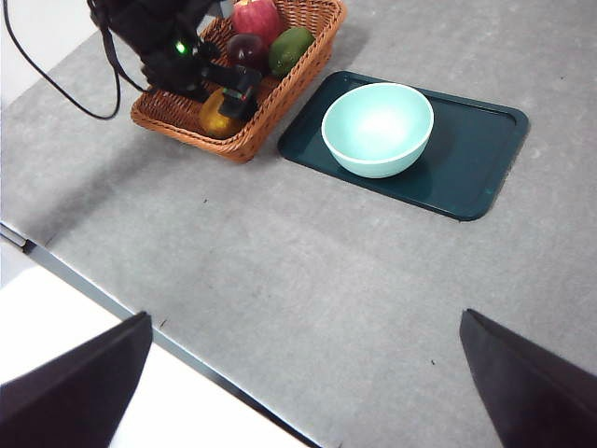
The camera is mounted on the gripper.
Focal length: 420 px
Query: The red fruit @ <254, 16> is where the mint-green bowl @ <376, 128> has to end up. Which way does it move, left or right?
Result: left
Query: Hey, quick question: would the mint-green bowl @ <376, 128> be narrow enough for the gripper if the fingers open to 200 mm?
Result: yep
Query: To put the mint-green bowl @ <376, 128> where the basket @ <160, 111> is, should it go right or left in the photo?
Result: left
